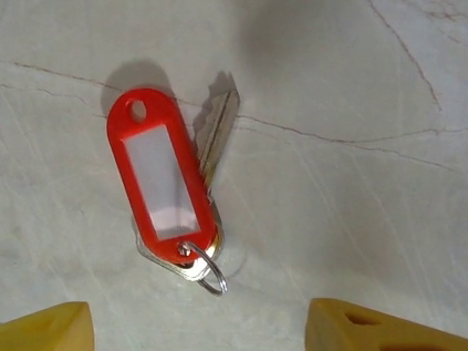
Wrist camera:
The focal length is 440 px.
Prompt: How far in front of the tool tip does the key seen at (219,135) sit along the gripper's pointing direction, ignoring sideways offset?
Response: about 35 millimetres

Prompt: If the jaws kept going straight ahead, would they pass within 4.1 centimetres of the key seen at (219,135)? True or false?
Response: true

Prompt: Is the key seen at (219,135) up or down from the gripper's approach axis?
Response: up

